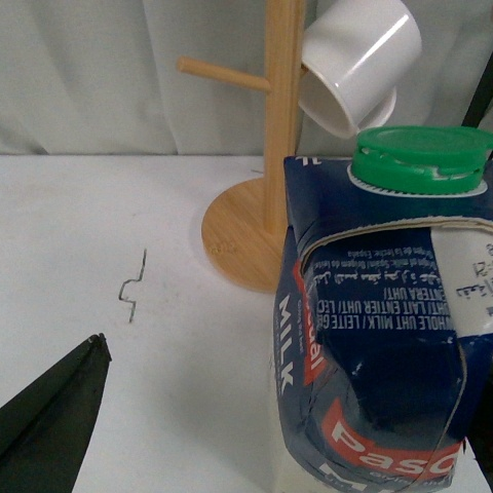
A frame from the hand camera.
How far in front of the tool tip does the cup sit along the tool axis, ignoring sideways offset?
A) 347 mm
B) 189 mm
B) 189 mm
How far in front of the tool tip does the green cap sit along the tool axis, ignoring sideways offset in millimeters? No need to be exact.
9 mm.
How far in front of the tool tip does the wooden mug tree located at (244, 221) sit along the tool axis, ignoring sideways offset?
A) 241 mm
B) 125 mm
A) 241 mm
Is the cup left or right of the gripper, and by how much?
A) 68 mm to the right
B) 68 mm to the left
A) 68 mm to the right
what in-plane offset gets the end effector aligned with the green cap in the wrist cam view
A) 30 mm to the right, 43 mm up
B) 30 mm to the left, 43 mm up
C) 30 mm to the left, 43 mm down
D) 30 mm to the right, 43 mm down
A) 30 mm to the right, 43 mm up
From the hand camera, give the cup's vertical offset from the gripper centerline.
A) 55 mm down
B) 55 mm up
B) 55 mm up
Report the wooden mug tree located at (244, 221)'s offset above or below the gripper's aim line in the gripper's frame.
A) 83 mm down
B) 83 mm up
A) 83 mm down
